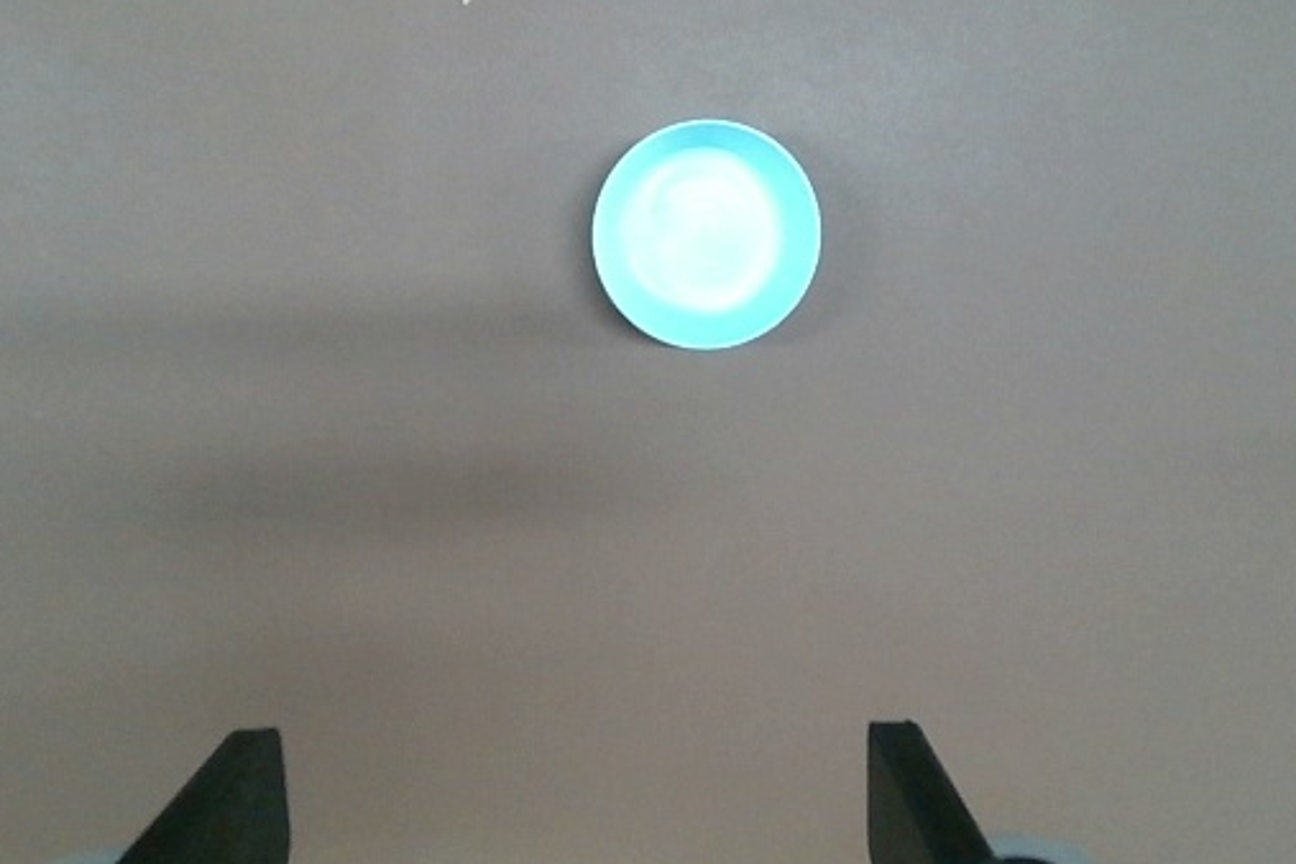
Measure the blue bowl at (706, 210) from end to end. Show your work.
True size ≈ 12.2 cm
Opposite edges: (706, 121), (706, 348)
Size in pixels = 348 - 121 = 227 px
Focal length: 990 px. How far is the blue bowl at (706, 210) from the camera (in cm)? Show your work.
Depth = focal length × true size / size in pixels = 990 × 12.2 / 227 = 53.2 cm
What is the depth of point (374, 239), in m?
0.56
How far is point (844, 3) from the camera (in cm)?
53.6
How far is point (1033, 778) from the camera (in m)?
0.62
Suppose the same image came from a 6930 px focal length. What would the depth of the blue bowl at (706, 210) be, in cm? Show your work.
Depth = focal length × true size / size in pixels = 6930 × 12.2 / 227 = 372.4 cm
